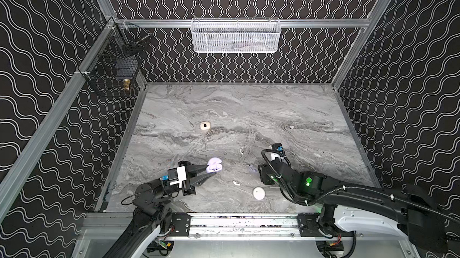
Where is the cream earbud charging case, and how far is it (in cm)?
(204, 126), 101.7 cm
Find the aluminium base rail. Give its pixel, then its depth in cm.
(307, 231), 74.1 cm
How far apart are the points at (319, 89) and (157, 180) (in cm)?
102.5
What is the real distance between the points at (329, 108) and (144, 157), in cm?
98.7
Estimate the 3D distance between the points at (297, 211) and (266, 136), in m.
0.347
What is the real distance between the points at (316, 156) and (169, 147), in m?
0.693
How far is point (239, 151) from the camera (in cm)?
95.3
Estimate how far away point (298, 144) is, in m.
0.978
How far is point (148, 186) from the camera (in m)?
0.555
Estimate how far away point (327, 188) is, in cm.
54.9
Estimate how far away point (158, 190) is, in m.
0.569
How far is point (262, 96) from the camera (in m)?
1.171
